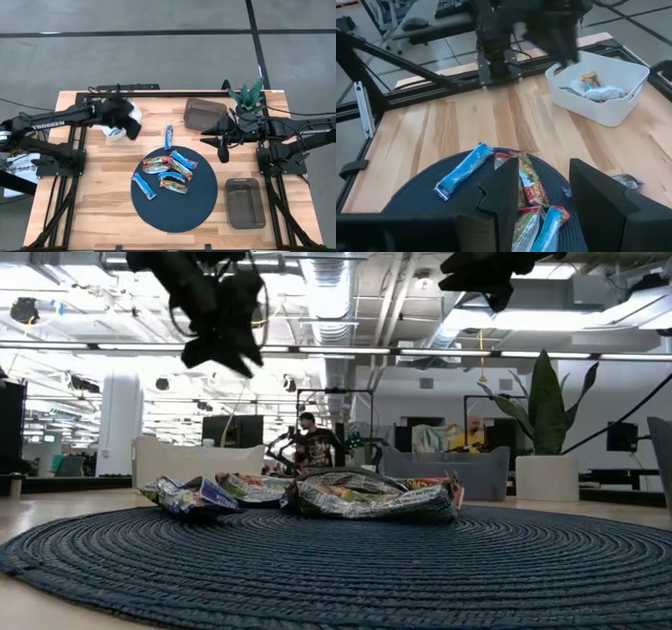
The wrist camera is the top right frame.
- How far does the TCP still need to travel forward to reach the level of the white bin at column 599, row 105?
- Around 0.350 m forward.
- The white bin at column 599, row 105, left or right of the fingertips, and how much?
- Just about 0.143 m right.
